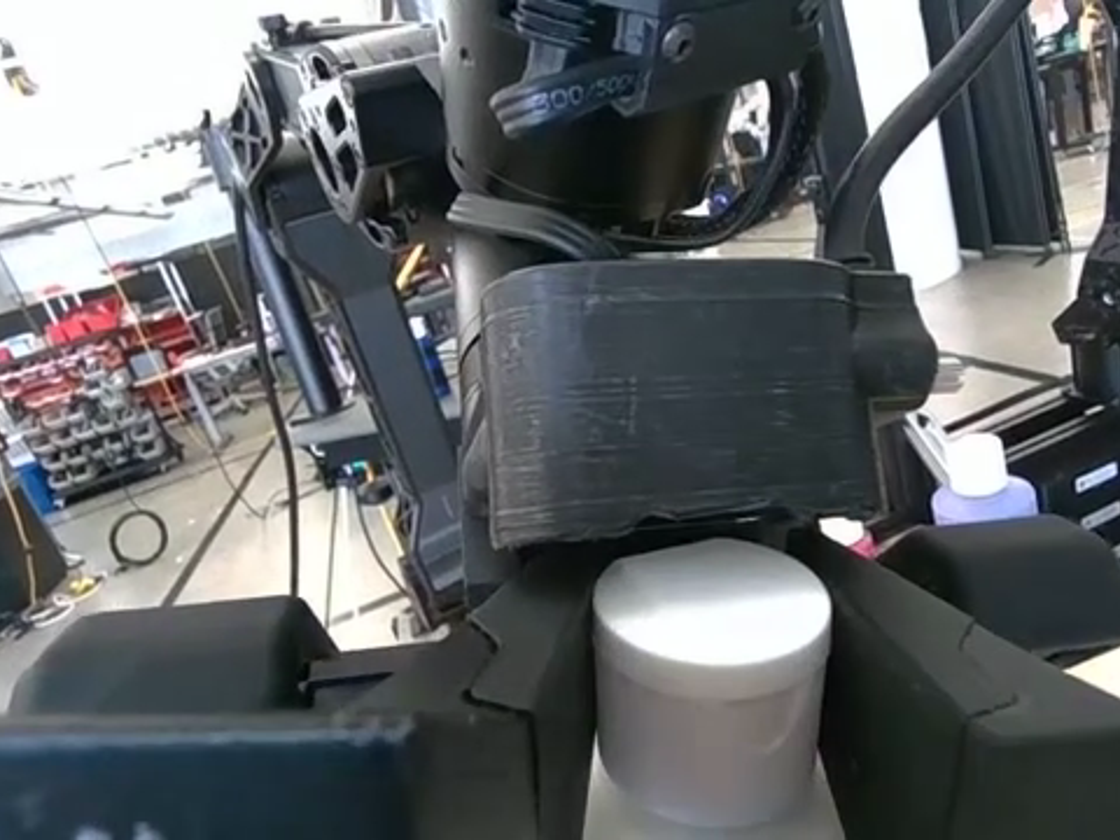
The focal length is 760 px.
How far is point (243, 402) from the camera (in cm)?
529.2
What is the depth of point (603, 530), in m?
0.084
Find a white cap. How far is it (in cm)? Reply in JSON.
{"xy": [976, 451], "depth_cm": 37.9}
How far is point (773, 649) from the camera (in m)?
0.079
